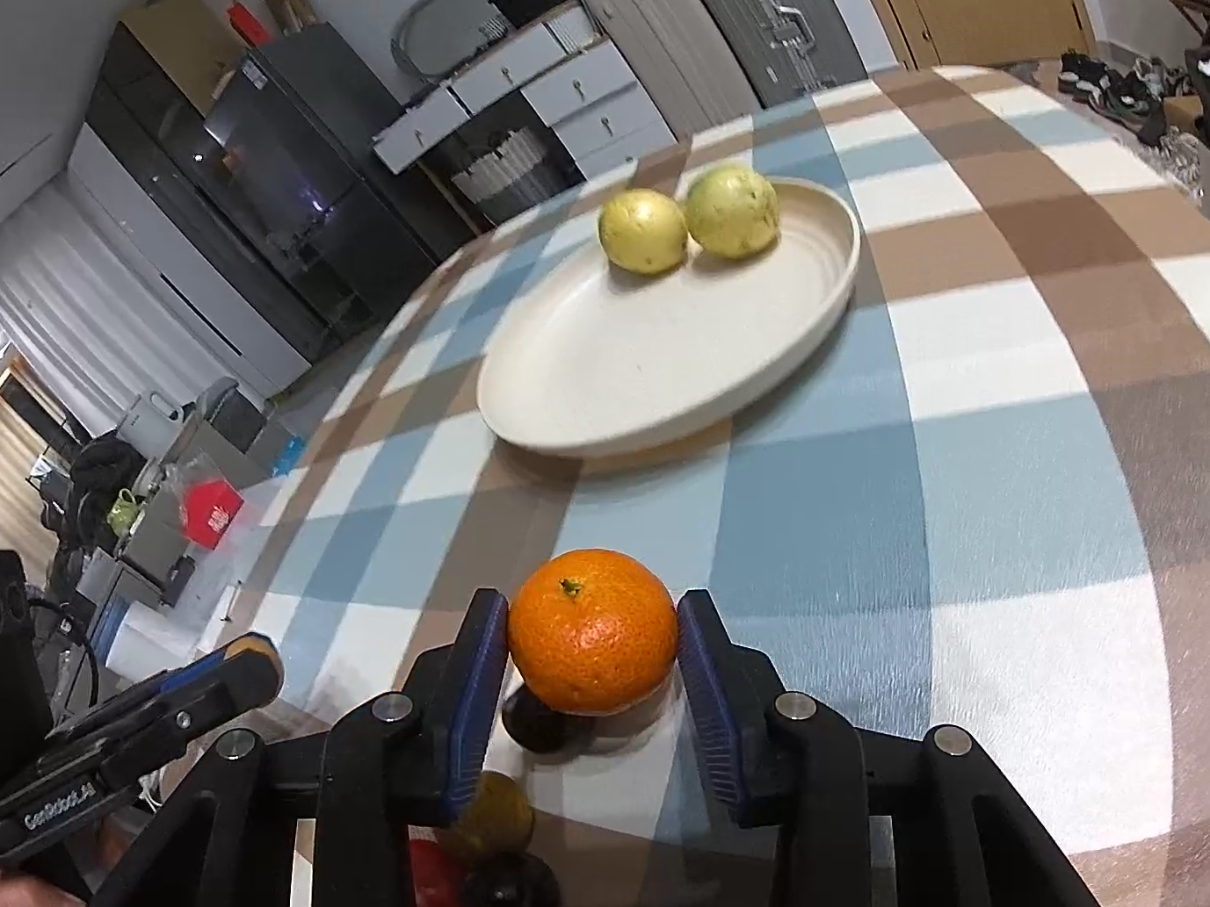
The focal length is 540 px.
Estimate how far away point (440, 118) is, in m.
1.543
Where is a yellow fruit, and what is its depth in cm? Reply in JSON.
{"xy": [641, 225], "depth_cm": 26.5}
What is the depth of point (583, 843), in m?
0.123
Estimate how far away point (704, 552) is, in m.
0.166
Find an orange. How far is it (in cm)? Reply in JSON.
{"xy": [591, 621], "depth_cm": 11.3}
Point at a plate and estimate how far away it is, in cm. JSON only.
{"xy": [606, 359], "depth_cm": 26.6}
